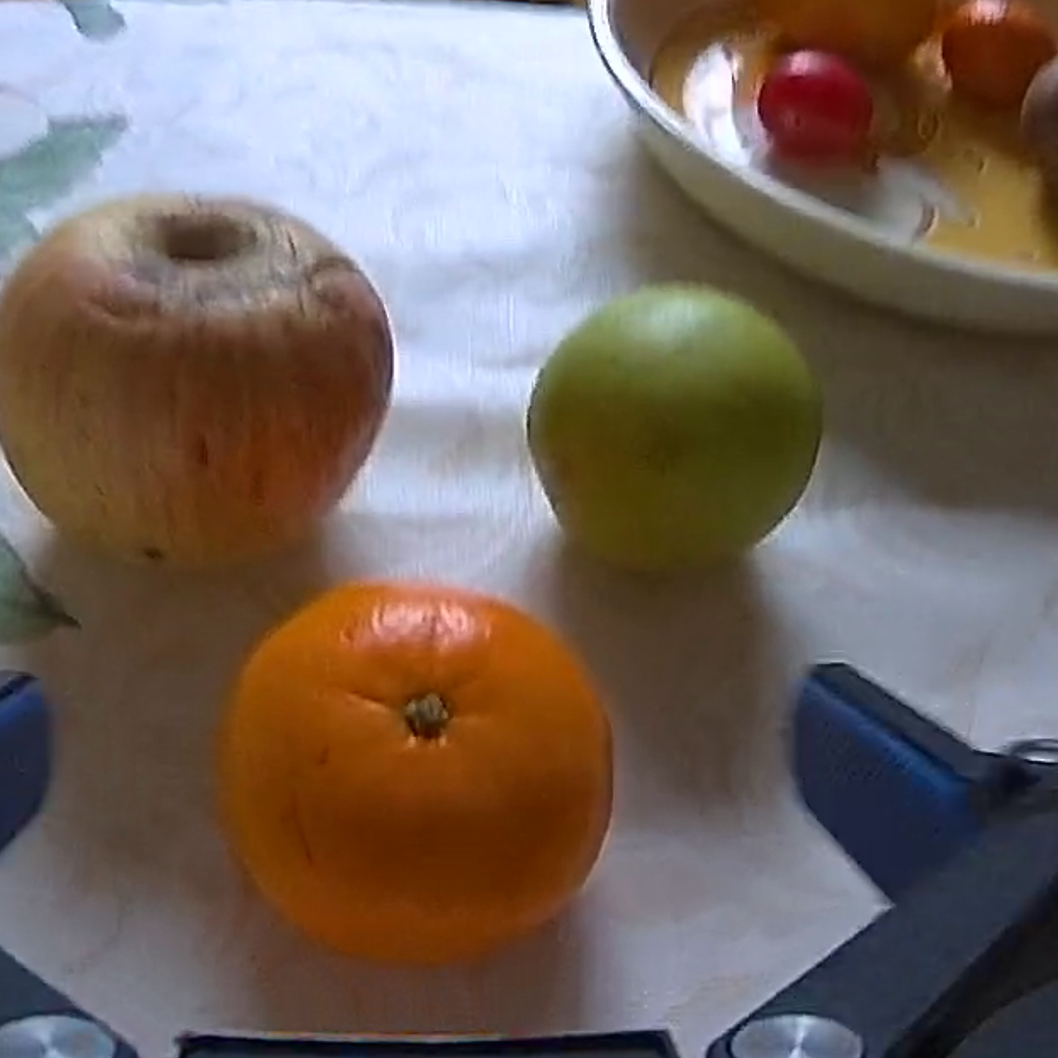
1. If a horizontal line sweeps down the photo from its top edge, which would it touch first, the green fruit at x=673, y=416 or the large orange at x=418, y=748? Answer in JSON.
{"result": "the green fruit"}
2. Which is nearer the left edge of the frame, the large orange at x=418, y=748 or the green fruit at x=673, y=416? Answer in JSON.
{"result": "the large orange"}
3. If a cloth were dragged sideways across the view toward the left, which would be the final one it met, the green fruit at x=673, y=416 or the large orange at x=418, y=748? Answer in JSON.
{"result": "the large orange"}
